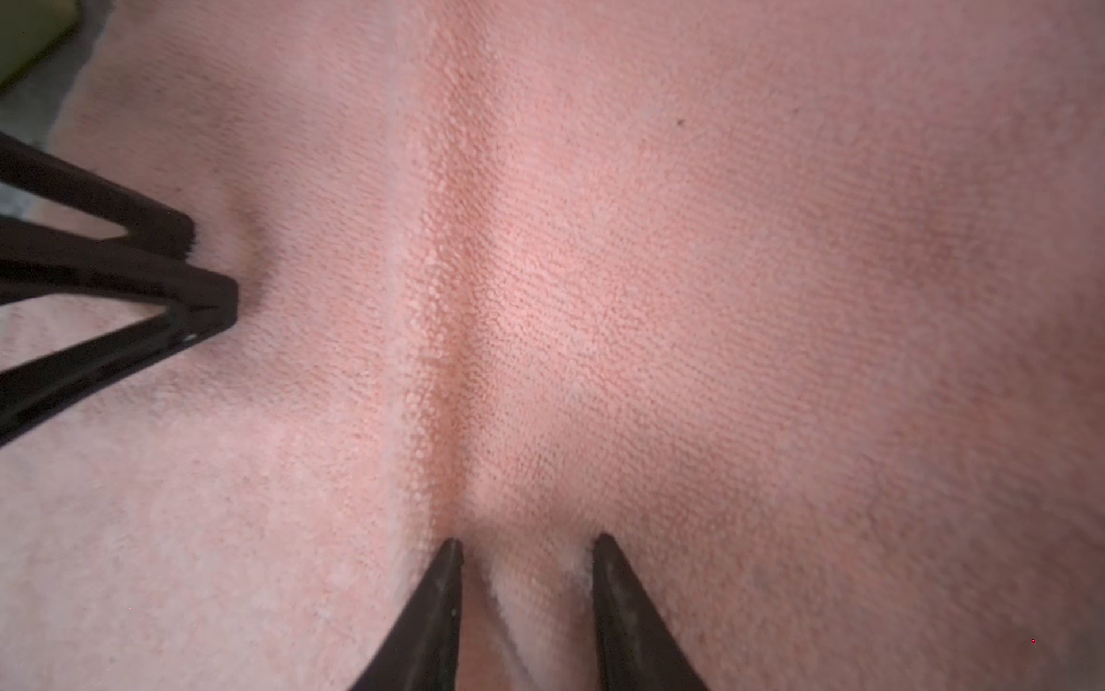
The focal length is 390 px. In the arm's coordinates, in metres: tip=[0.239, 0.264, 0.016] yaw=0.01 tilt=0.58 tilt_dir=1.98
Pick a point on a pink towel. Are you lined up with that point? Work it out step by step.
Pink towel: at (669, 274)
Where the gripper would land: (526, 553)
Offset right in the picture ≈ 0.037 m
Offset up in the picture ≈ 0.066 m
Picture right, in the arm's axes = (cos(yaw), sin(yaw)) = (cos(0.01), sin(0.01)) = (1.000, 0.010)
Picture up, in the arm's axes = (-sin(yaw), cos(yaw)) = (-0.010, 1.000)
Move = offset right × picture right + offset up × picture up = 0.037 × (1.000, 0.010) + 0.066 × (-0.010, 1.000) = (0.036, 0.066) m
Goal = tip + move = (0.239, 0.264) + (0.036, 0.066) = (0.275, 0.330) m
Length of the move = √(0.036² + 0.066²) = 0.075 m
Lined up (within 0.02 m)? 0.075 ≥ 0.02, so no
